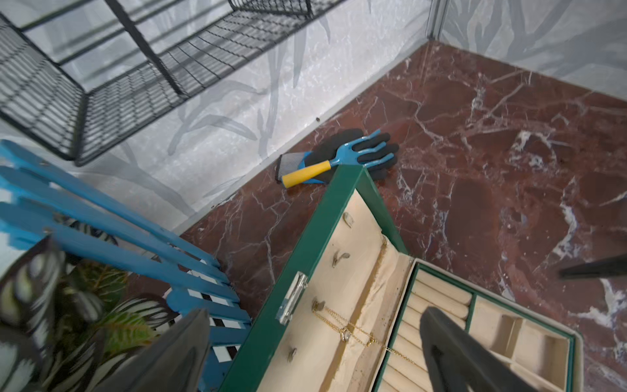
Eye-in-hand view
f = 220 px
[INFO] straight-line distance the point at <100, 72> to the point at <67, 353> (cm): 31.8
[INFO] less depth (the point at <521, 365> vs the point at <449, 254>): point at <521, 365>
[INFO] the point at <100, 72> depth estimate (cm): 28.8
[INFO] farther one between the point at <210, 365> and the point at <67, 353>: point at <210, 365>
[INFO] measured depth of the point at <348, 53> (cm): 52.8
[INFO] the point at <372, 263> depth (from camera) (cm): 26.5
